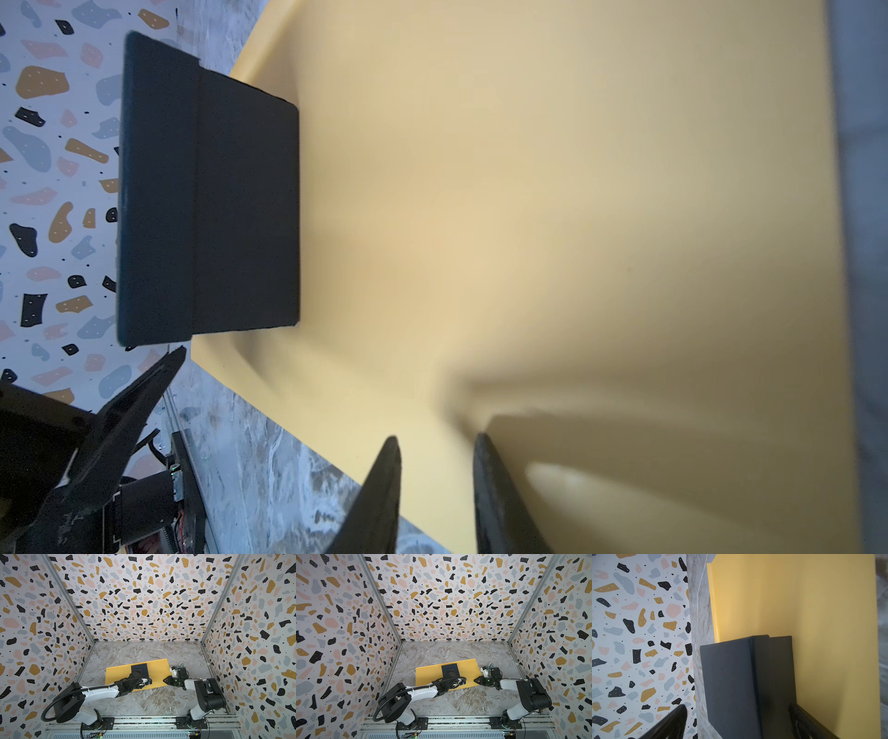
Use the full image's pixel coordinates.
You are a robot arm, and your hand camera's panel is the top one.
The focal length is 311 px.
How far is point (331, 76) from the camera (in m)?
0.158
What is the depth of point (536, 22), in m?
0.082
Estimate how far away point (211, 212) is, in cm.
15.1
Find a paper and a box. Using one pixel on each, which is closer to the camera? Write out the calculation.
Paper: at (528, 191), depth ≈ 8.4 cm
Box: at (239, 216), depth ≈ 15.9 cm
Depths: 8.4 < 15.9
Closer: paper
